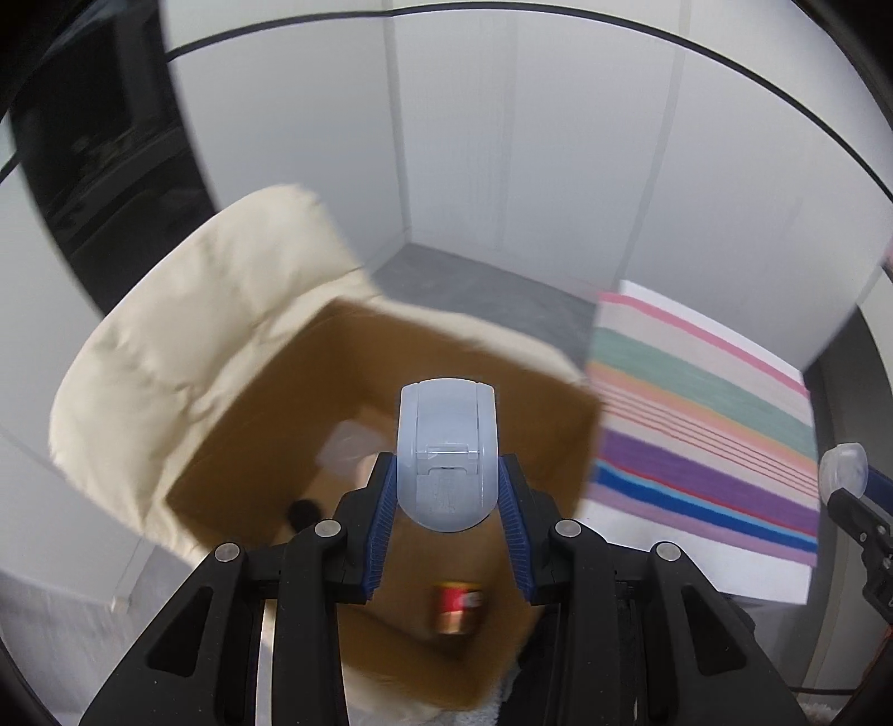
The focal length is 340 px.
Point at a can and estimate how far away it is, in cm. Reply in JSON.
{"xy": [457, 601], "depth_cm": 32.0}
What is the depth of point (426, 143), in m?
1.044
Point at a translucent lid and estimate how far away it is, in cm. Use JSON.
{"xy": [447, 464], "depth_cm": 11.4}
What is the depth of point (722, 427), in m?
0.438
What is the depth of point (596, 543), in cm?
6.9
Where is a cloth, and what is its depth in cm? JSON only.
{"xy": [705, 462], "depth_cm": 40.7}
